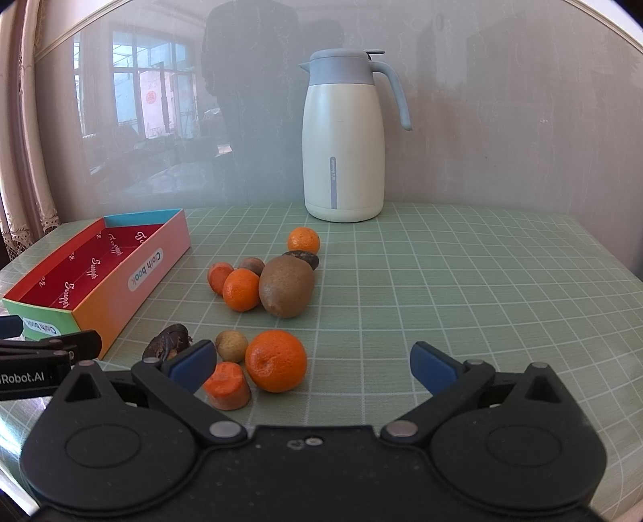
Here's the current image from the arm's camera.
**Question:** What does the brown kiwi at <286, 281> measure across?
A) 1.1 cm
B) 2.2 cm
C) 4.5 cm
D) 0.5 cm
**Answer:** C

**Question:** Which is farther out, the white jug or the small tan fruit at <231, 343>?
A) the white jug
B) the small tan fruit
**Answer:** A

